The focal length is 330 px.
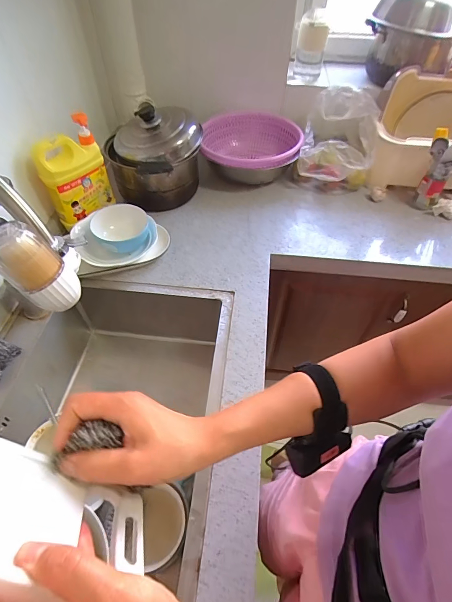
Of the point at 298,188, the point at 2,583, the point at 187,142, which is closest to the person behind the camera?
the point at 2,583

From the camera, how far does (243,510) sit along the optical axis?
0.482 metres

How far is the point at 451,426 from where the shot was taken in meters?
0.219

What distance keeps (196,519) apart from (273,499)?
0.166 m

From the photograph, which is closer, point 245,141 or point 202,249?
point 202,249

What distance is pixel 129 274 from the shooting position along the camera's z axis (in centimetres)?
75.9

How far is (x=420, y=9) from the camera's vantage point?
1.011 metres

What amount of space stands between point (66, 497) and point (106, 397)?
77 millimetres

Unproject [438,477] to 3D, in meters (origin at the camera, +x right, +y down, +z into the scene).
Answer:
(0.133, 0.111, 0.209)

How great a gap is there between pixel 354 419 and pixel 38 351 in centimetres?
61.6

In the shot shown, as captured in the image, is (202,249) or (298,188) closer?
(202,249)

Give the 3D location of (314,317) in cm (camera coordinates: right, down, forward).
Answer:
(28.6, 5.2, 107.4)

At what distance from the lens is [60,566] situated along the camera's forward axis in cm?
18.7

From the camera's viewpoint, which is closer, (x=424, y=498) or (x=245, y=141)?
(x=424, y=498)

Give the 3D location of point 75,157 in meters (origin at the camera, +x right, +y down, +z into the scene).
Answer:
(-0.329, -0.314, 0.727)

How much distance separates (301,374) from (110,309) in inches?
22.13

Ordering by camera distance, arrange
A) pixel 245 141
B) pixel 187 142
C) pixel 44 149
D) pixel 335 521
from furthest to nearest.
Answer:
pixel 245 141, pixel 187 142, pixel 44 149, pixel 335 521

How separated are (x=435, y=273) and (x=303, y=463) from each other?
26.58 inches

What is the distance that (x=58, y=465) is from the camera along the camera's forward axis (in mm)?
266

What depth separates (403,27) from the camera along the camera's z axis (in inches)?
38.68

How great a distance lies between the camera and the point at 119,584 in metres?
0.190

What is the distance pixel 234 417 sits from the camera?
0.298 meters

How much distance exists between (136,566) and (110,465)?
0.069 metres
